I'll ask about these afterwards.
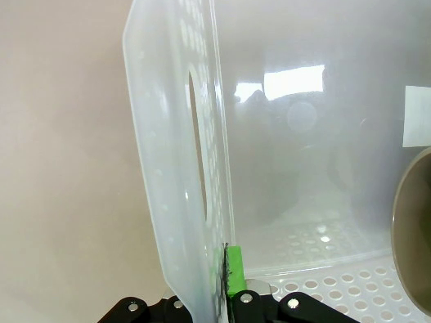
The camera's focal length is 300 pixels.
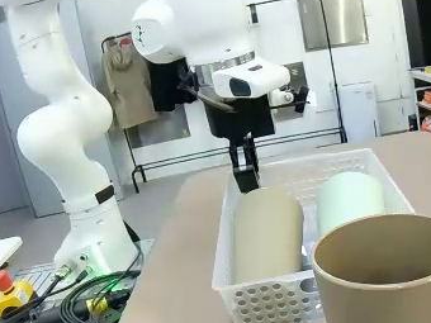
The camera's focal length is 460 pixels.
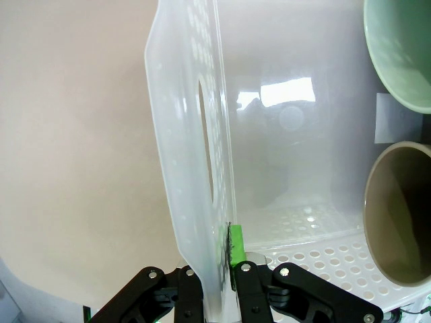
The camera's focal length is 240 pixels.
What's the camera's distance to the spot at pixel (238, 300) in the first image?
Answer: Around 9.6 cm
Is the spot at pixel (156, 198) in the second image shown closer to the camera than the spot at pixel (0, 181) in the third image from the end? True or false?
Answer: False
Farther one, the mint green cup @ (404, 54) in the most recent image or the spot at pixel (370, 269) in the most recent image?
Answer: The spot at pixel (370, 269) in the most recent image
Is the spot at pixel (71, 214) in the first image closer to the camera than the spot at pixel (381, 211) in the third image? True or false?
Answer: False
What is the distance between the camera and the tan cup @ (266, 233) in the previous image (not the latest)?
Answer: Around 45.9 cm
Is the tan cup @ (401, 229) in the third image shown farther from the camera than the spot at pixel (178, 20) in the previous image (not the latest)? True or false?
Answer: False
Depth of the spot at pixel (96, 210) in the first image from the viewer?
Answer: Around 19.8 cm
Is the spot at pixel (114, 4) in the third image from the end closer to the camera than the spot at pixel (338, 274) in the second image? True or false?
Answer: True
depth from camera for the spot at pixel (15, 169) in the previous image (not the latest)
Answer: Around 437.4 cm
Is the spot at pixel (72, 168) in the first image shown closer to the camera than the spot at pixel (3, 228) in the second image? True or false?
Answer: True
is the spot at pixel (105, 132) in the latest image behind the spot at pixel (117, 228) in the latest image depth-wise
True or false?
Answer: False
